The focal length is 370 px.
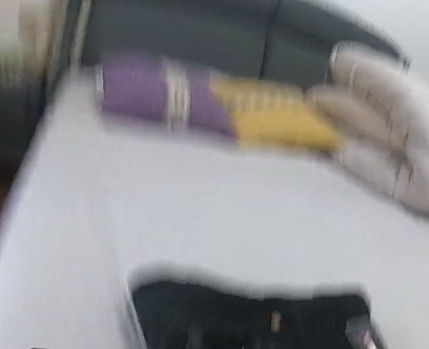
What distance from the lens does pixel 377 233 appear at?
29.73 inches

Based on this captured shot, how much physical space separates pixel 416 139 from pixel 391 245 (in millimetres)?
582

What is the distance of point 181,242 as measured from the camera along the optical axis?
49.7 cm

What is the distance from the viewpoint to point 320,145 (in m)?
1.328

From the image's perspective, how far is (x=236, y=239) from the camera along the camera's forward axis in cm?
54.5

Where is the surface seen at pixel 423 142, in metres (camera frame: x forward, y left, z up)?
(1.099, -0.685, 0.137)

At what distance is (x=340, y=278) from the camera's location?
518mm

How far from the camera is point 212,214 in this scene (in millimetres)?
609

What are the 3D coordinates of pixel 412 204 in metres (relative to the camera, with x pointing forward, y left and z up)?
(1.107, -0.654, -0.070)

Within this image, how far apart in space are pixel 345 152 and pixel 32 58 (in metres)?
1.515

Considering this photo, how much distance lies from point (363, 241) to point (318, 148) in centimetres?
68.3

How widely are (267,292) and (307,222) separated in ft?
0.918

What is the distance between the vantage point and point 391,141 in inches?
49.64

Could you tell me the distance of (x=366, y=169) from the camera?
1247 mm

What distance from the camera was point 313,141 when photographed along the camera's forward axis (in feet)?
4.301

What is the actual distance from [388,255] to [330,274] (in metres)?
0.219

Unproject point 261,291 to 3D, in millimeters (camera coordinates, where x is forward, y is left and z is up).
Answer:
(434, -58, -141)
